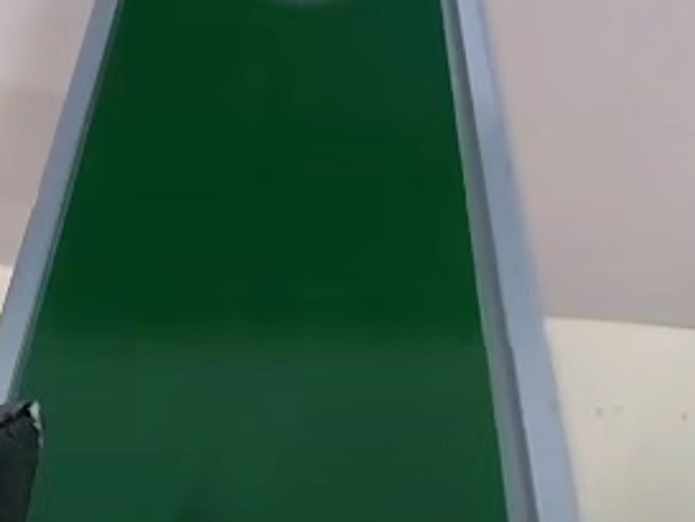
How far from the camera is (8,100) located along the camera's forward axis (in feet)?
1.128

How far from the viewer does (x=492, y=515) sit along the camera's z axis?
0.139 metres

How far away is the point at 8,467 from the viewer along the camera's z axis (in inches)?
3.65

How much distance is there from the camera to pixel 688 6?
360 mm

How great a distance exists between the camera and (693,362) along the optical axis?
23.6 cm

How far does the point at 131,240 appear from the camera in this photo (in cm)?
17.3
